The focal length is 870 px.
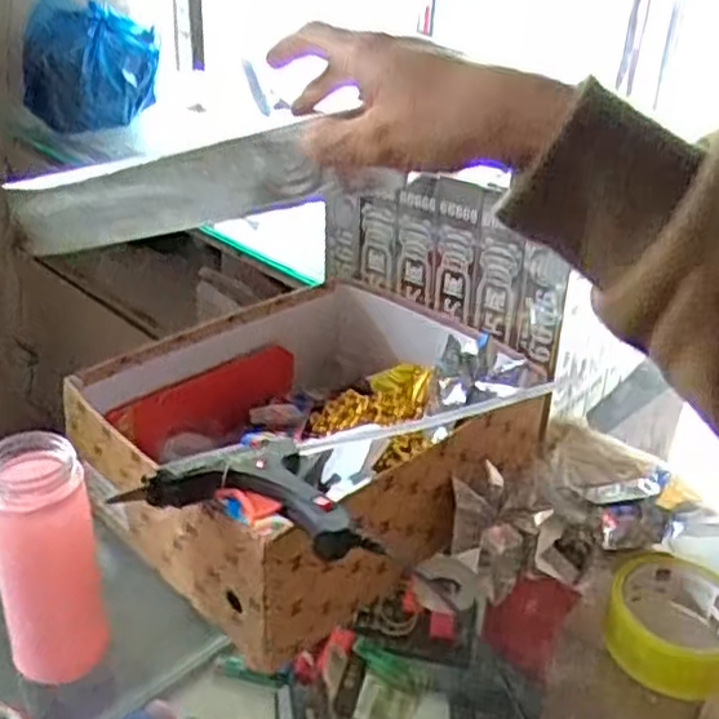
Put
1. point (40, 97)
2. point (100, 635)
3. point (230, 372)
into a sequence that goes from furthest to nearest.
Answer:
1. point (40, 97)
2. point (230, 372)
3. point (100, 635)

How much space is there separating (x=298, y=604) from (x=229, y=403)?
275mm

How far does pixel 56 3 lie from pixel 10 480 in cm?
114.5

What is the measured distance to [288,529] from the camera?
1.709 feet

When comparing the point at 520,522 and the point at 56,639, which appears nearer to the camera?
the point at 56,639

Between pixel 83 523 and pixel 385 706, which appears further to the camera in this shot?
pixel 385 706

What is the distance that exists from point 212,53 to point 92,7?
485 millimetres

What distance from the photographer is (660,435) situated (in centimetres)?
146.7

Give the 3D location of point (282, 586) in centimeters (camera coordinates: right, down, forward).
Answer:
(-4.8, 14.2, 54.2)

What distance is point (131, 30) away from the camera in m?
1.489

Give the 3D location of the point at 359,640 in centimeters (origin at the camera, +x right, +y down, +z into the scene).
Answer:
(0.0, 27.9, 86.4)

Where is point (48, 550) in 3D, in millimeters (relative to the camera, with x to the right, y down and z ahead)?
(-185, 113, 513)

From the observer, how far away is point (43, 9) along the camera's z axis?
54.39 inches

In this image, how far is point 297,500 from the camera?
52.4cm

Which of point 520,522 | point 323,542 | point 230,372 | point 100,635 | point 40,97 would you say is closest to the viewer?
point 323,542

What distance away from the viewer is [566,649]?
78.1 centimetres

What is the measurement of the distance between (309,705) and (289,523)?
28.3 centimetres

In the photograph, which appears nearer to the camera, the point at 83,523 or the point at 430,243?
the point at 83,523

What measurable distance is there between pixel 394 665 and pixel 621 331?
550 millimetres

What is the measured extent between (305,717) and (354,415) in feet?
0.818

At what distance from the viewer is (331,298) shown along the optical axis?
0.824 metres

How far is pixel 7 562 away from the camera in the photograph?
0.509 m

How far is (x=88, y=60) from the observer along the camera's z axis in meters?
1.464
